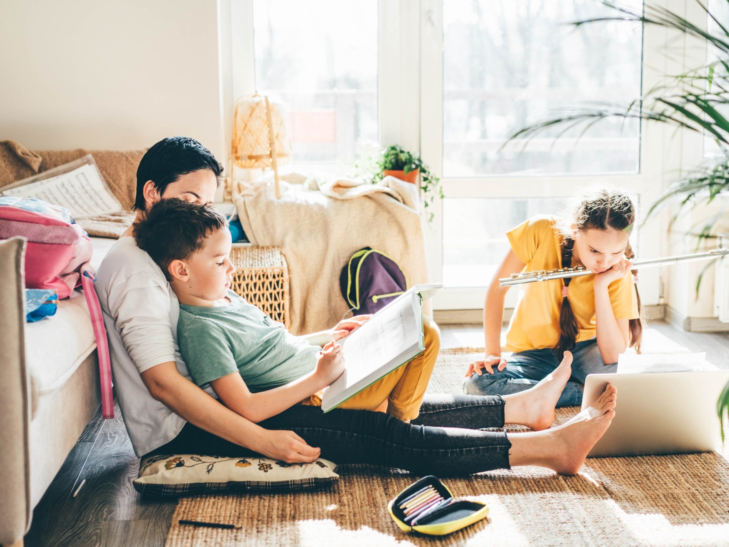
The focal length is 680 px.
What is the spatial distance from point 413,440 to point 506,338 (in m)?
0.75

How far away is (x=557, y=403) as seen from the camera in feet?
6.46

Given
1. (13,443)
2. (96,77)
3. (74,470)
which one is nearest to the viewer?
(13,443)

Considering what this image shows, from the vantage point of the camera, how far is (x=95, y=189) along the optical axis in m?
2.48

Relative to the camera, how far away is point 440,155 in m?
3.01

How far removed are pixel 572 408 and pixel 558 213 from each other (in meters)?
1.22

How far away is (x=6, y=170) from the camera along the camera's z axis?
246 centimetres

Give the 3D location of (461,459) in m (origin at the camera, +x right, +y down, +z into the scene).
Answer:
(0.21, 0.40, 1.47)

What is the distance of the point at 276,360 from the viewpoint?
1517 mm

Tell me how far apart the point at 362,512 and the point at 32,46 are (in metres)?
2.29

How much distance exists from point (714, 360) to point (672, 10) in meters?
1.51

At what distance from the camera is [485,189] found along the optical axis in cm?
304

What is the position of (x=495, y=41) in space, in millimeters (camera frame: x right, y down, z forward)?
(569, -1008, 2954)

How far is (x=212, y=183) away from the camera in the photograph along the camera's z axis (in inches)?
62.8

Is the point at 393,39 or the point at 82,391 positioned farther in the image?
the point at 393,39

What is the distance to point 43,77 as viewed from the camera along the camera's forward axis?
2693 millimetres

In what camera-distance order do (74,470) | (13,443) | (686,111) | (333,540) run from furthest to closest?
1. (74,470)
2. (333,540)
3. (13,443)
4. (686,111)

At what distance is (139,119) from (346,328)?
155cm

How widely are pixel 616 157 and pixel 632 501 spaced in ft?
6.60

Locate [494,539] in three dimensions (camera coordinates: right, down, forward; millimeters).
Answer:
(242, 497, 1272)

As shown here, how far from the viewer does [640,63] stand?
3.00 meters

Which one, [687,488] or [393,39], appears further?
[393,39]

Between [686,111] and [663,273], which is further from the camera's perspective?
[663,273]
